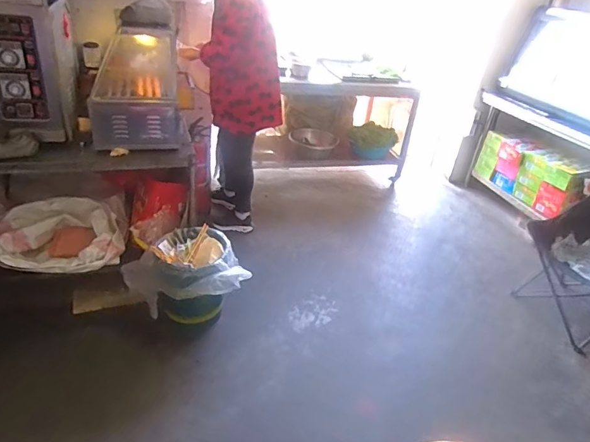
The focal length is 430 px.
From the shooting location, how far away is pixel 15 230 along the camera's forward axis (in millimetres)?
1870

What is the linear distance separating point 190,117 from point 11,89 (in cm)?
112.0

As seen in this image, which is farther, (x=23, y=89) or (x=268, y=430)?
(x=23, y=89)

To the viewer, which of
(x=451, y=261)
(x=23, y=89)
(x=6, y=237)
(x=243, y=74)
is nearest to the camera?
(x=23, y=89)

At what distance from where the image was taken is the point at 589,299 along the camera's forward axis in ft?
7.51

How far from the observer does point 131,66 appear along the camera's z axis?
6.553 feet

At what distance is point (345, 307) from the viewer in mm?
2138

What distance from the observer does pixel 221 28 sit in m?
2.01

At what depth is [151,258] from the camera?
1.77 metres

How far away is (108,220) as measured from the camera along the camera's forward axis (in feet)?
6.49

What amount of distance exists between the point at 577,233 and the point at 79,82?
107.99 inches

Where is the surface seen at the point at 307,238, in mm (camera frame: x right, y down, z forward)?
(80, 113, 2804)

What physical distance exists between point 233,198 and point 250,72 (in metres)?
0.81

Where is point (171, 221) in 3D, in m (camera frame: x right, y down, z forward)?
(-0.589, 0.004, 2.061)

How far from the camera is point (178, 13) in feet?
7.96

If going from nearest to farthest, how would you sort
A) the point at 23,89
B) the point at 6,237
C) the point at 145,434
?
the point at 145,434 < the point at 23,89 < the point at 6,237

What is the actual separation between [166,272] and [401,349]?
3.477 feet

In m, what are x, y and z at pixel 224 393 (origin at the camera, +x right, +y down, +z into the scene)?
(-0.263, 0.650, 1.629)

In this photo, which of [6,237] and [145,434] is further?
[6,237]

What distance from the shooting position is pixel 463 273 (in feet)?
8.15

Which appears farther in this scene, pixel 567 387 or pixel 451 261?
pixel 451 261

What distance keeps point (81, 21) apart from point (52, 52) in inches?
33.58

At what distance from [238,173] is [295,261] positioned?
24.26 inches
